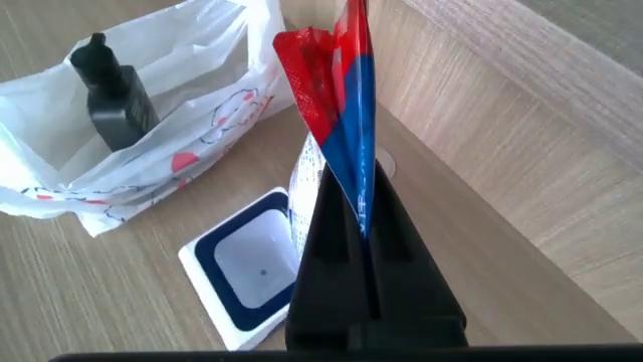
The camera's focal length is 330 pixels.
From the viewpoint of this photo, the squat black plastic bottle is 29.0 cm away.
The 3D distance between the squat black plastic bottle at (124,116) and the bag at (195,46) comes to 17.5 cm.
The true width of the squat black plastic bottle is 4.8 cm.
